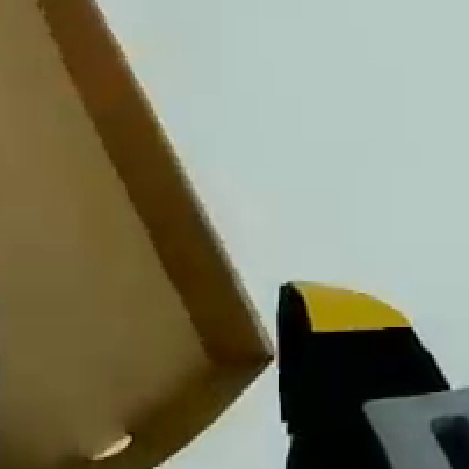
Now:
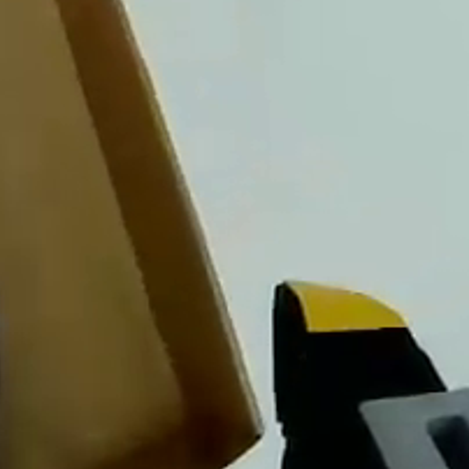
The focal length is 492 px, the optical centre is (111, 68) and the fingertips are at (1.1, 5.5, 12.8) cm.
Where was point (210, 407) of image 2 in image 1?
[231, 350]
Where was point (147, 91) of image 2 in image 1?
[145, 103]
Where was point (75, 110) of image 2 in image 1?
[85, 128]
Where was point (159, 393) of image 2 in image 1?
[187, 348]
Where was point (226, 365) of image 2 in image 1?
[241, 317]
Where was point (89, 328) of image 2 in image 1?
[122, 301]
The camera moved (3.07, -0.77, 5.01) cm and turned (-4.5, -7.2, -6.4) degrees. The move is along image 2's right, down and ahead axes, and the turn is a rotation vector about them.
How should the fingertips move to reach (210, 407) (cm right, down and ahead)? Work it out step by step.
Match in image 1: (231, 350)
Lens distortion: too large to triangulate
Depth by eye ≈ 16.3 cm
Right of the camera ≈ 4.0 cm
Down from the camera ≈ 13.9 cm
From the fingertips = (right, down, depth) - fingertips = (4.0, 13.9, 16.3) - (1.1, 5.5, 12.8) = (2.9, 8.4, 3.5) cm
Between the fingers? no
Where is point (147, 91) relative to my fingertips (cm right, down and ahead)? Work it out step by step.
Match in image 1: (145, 103)
Lens distortion: small
Without the rotation = (145, 103) rotated by (4.5, 7.2, 6.4) degrees = (206, 72)
Shift in x = 206 - 147 = 59 px
Pixels from centre = 206 - 111 = 95 px
Depth = (focal length * move right - pixels from centre * move ahead) / shift = (492 * 3.07 - 95 * 5.01) / 59 = (1510.44 - 475.95) / 59 = 1034.49 / 59 = 17.5 cm
Right of the camera = (x - centre x) * depth / focal length = (147 - 111) * 17.5 / 492 = 1.3 cm
Down from the camera = (y - centre y) * depth / focal length = (91 - 68) * 17.5 / 492 = 0.8 cm
From the fingertips = (right, down, depth) - fingertips = (1.3, 0.8, 17.5) - (1.1, 5.5, 12.8) = (0.2, -4.7, 4.7) cm
Between the fingers? no
